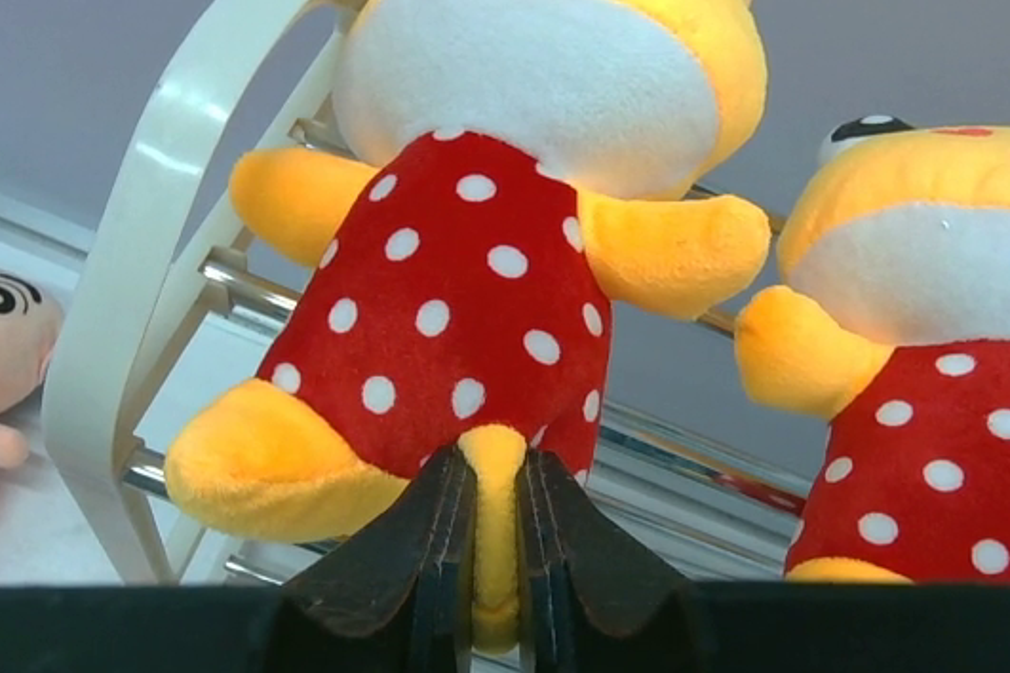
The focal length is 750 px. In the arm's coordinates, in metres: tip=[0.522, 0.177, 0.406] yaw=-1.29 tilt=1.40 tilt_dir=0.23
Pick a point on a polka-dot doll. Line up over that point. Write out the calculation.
Polka-dot doll: pixel (550, 65)
Spot straight below the gripper: (483, 452)
Gap right in the picture ≈ 0.005 m
Gap up in the picture ≈ 0.075 m
Picture right, in the arm's axes = (cos(yaw), sin(yaw)) = (cos(-1.29), sin(-1.29)) = (0.277, -0.961)
Picture up, in the arm's axes = (-sin(yaw), cos(yaw)) = (0.961, 0.277)
Move = gap right × picture right + gap up × picture up = 0.005 × (0.277, -0.961) + 0.075 × (0.961, 0.277) = (0.073, 0.016) m
New position = tip + move = (0.522, 0.177) + (0.073, 0.016) = (0.595, 0.193) m
Distance to move = √(0.073² + 0.016²) = 0.075 m
Lined up before the move (within 0.02 m)? 0.075 ≥ 0.02, so no
